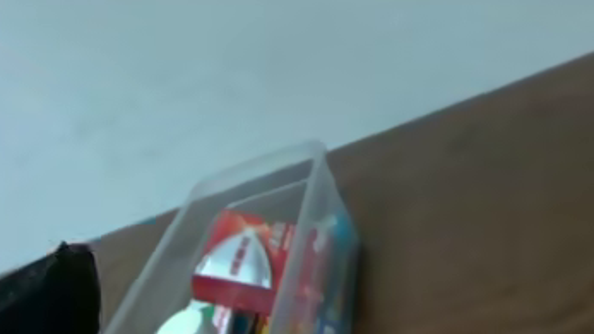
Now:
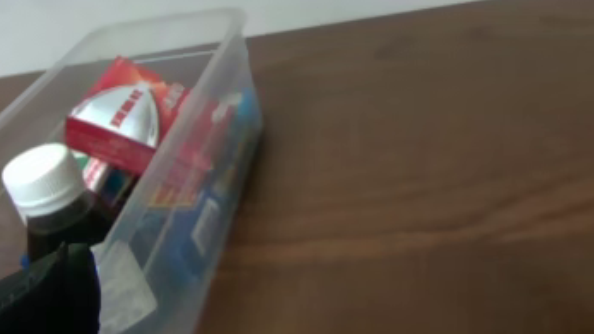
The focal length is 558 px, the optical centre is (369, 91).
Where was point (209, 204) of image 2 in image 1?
[327, 331]
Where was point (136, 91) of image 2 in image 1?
[244, 238]
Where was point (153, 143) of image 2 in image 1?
[268, 284]
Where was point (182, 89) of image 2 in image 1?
[283, 227]
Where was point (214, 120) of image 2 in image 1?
[317, 250]
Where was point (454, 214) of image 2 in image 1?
[554, 304]
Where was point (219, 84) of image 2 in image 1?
[316, 214]
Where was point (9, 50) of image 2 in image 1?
[126, 204]
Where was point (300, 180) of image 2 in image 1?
[403, 290]
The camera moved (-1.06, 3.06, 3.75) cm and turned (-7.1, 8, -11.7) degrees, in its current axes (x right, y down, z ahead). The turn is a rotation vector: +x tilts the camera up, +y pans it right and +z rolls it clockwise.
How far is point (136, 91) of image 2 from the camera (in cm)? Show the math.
In image 1: (244, 238)
Lens distortion: small
Without the rotation = (244, 238) rotated by (7.1, -8, 11.7) degrees = (142, 135)
Shift in y = 135 − 91 = 44 px
Pixels from centre = 135 − 91 = 44 px
Depth = (focal length × move down − pixels from centre × move ahead) ÷ shift = (558 × 3.06 − 44 × 3.75) ÷ 44 = (1707.48 − 165) ÷ 44 = 1542.48 ÷ 44 = 35.1 cm
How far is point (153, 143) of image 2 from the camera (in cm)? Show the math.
In image 1: (268, 284)
Lens distortion: small
Without the rotation = (268, 284) rotated by (7.1, -8, 11.7) degrees = (159, 184)
Shift in y = 184 − 143 = 41 px
Pixels from centre = 184 − 91 = 93 px
Depth = (focal length × move down − pixels from centre × move ahead) ÷ shift = (558 × 3.06 − 93 × 3.75) ÷ 41 = (1707.48 − 348.75) ÷ 41 = 1358.73 ÷ 41 = 33.1 cm
